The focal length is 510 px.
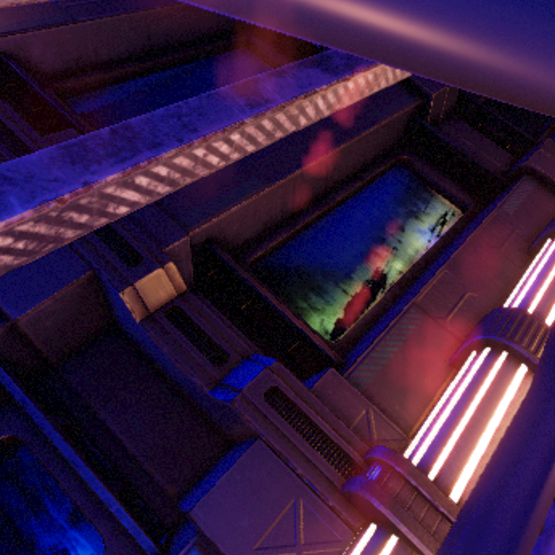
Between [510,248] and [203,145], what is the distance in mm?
4371

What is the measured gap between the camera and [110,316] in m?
3.91

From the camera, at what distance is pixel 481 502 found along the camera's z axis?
2.15 feet

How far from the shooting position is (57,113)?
5618 mm

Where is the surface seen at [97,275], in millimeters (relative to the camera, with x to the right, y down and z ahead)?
(-1142, -42, 3606)

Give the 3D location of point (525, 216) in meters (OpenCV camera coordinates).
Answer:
(2.86, -0.71, 5.53)

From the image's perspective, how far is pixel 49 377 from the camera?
154 inches

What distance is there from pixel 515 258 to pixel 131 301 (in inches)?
148

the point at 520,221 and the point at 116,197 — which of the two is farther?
the point at 520,221

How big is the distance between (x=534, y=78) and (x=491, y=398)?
10.2 ft

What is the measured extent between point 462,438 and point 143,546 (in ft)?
6.26

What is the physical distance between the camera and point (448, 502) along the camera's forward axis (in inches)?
113

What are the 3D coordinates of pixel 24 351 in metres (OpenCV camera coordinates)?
(-1.59, 0.44, 3.70)

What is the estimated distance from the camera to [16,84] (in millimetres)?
5608

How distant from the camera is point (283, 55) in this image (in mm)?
7347

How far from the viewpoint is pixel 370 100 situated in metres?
6.21

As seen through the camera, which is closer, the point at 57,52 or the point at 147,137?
the point at 147,137

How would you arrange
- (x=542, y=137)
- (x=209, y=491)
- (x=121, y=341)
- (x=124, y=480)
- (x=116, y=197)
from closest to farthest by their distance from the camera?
(x=116, y=197) → (x=209, y=491) → (x=124, y=480) → (x=121, y=341) → (x=542, y=137)

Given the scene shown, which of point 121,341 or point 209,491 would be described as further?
point 121,341

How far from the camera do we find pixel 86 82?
607 cm

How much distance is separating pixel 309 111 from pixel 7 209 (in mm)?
1199

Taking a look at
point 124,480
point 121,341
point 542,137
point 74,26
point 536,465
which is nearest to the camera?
point 536,465

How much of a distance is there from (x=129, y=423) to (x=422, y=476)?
190 cm
